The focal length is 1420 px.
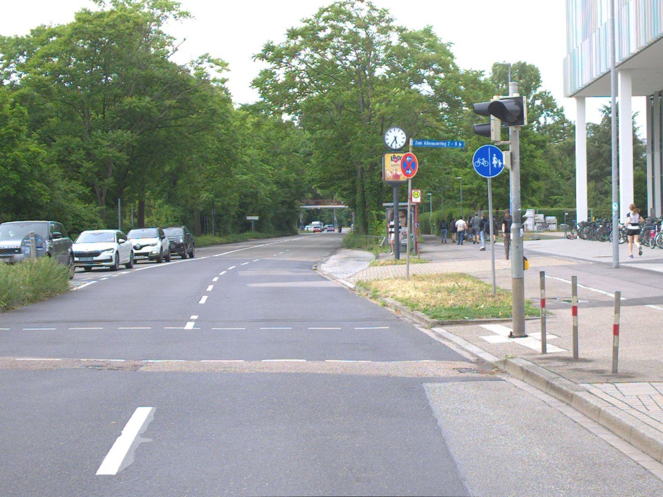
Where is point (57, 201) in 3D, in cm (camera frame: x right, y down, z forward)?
(-1358, -230, 7055)

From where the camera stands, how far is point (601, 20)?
70865 millimetres

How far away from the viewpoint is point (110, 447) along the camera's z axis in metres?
9.85

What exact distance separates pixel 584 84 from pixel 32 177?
99.6 feet

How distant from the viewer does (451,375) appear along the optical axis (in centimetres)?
1462

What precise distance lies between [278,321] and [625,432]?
12.7 m

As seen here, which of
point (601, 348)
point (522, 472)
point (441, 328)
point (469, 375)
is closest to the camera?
point (522, 472)

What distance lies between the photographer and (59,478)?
341 inches

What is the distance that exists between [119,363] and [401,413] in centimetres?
525

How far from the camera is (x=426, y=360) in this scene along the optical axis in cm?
1639

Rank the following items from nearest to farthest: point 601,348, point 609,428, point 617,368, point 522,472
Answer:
point 522,472 < point 609,428 < point 617,368 < point 601,348

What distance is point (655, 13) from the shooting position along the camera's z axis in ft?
186

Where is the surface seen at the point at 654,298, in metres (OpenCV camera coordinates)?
(5.61, 0.86, 24.61)

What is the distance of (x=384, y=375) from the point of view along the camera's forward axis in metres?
14.7

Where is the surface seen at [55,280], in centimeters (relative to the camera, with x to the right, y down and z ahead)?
(-585, 66, 3019)

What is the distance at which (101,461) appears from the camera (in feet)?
30.9

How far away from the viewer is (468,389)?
13.5 meters

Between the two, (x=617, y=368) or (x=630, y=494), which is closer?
(x=630, y=494)

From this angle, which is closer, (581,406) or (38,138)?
(581,406)

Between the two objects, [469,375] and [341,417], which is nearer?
[341,417]

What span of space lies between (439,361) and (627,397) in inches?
184

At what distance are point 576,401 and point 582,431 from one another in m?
1.45

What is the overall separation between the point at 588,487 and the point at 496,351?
29.4ft
